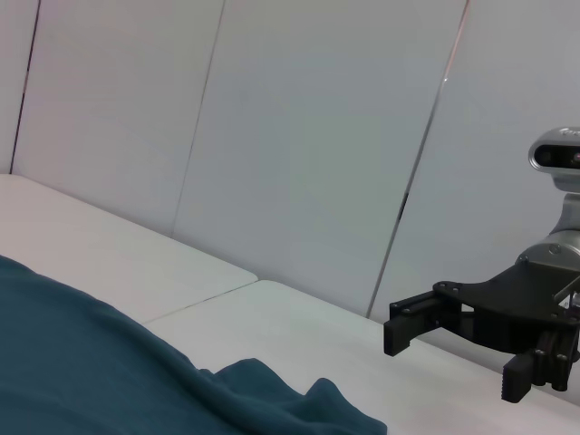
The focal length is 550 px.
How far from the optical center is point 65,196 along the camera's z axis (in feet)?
3.533

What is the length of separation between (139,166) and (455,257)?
0.584 metres

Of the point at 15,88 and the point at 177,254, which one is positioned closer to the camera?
the point at 177,254

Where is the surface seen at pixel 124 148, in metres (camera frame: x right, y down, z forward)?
(-0.298, -0.137, 1.038)

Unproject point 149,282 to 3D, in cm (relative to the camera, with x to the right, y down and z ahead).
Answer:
(-18.6, 8.5, 76.8)

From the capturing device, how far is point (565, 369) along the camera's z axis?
359 millimetres

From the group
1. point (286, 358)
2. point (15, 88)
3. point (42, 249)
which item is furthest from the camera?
point (15, 88)

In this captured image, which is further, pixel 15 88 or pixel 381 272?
pixel 15 88

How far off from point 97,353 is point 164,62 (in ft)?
2.001

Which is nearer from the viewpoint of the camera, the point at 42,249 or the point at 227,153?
the point at 42,249

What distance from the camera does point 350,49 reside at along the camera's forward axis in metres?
0.859

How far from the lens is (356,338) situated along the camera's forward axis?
0.774m

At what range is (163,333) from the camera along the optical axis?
0.628 m

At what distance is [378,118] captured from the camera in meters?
0.851

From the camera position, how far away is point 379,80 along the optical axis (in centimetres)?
84.7

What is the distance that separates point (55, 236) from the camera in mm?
846

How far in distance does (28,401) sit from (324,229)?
54.5cm

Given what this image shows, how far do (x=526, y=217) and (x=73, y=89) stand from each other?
0.831 m

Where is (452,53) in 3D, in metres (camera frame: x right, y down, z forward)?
(0.244, -0.242, 0.804)

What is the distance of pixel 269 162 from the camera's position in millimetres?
927

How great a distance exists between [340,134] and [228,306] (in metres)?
0.326

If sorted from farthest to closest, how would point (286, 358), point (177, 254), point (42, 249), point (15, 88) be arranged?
point (15, 88) → point (177, 254) → point (42, 249) → point (286, 358)

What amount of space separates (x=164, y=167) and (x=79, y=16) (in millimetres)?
329
